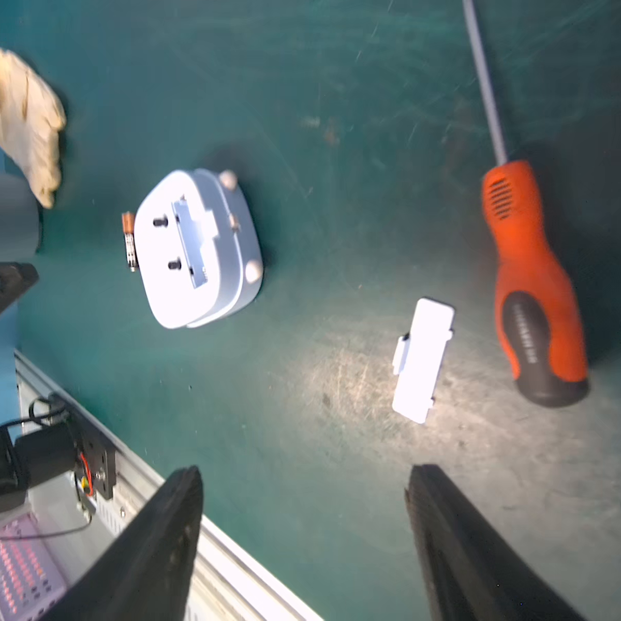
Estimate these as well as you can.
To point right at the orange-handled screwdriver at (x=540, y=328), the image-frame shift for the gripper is up.
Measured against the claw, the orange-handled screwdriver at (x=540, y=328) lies right.
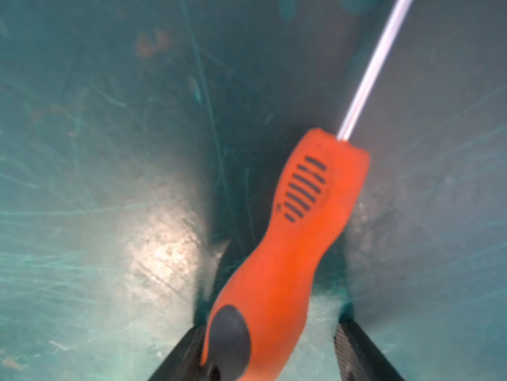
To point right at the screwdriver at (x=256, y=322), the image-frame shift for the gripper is up.
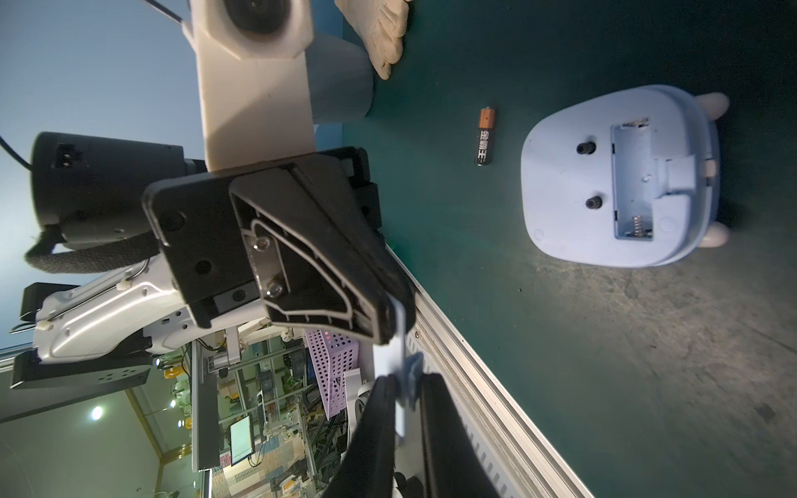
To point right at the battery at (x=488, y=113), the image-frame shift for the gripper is up.
